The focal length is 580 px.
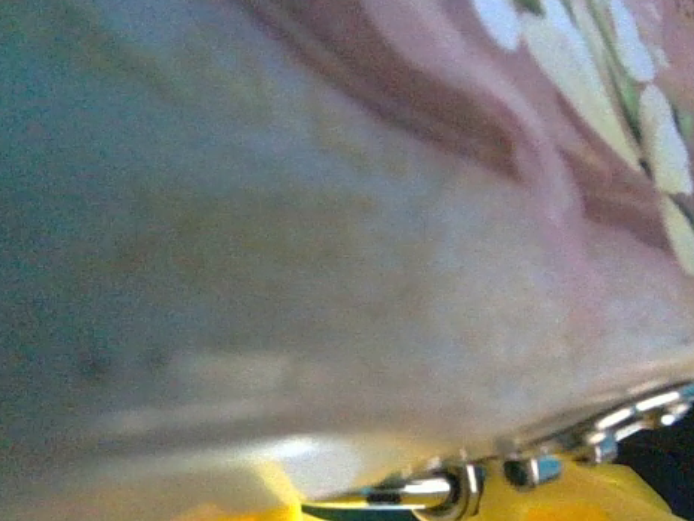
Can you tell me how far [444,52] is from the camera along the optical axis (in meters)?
0.061

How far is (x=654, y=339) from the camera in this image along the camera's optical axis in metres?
0.072

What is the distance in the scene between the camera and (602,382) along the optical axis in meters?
0.065

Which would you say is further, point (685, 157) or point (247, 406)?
point (685, 157)

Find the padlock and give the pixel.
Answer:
(408, 499)

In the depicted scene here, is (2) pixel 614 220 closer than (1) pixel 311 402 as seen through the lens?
No

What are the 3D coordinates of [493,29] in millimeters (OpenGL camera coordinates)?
(17, 27, -67)

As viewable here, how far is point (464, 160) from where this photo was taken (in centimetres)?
6.0

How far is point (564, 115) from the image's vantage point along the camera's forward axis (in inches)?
2.87

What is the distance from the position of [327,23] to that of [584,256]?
0.040 meters

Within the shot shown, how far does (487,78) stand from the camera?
64mm

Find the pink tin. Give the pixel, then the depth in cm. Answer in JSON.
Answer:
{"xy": [357, 199], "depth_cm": 5.3}

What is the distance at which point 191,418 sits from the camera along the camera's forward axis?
1.81 inches

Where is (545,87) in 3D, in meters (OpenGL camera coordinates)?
(0.025, 0.022, -0.072)

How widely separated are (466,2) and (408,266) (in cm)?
3.3

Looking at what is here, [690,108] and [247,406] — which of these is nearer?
[247,406]

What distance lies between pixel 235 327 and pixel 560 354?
3.5 centimetres

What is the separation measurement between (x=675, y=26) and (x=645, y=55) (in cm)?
2.0

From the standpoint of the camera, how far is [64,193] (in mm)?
43
